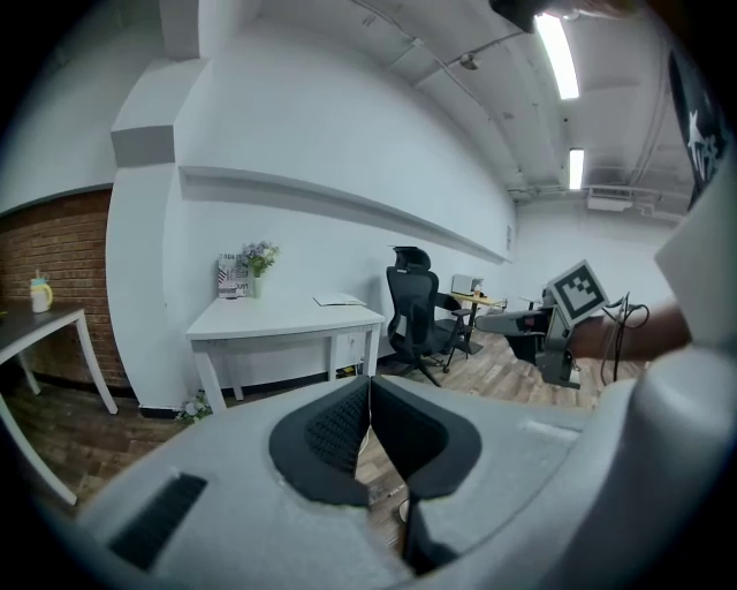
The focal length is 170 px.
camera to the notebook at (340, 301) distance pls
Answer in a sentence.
From where the picture was taken, the notebook at (340, 301) is about 3.4 ft away.
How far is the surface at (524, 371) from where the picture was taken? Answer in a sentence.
The camera sees the surface at (524, 371) at a depth of 5.1 ft.
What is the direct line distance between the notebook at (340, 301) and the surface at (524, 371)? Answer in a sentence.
The vector from the notebook at (340, 301) to the surface at (524, 371) has a length of 7.4 ft.
